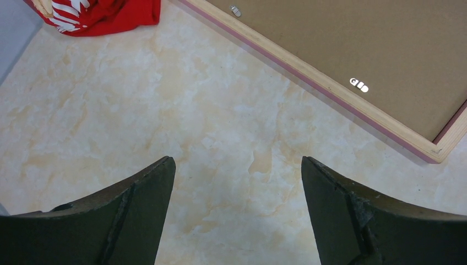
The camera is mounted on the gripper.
If I wanted my jaws lined up with the small metal clip near (x=235, y=11), how far would I slide sideways (m)? Digits only. Positive means right. -0.003
Left or right: where is the hardboard backing relative to the jaws? right
How far must the jaws travel forward to reach the level of the small metal clip near (x=235, y=11) (m)? Digits only. 0.269
How far ahead, along the approach direction, is the hardboard backing from the gripper fingers (m)? Digits only. 0.192
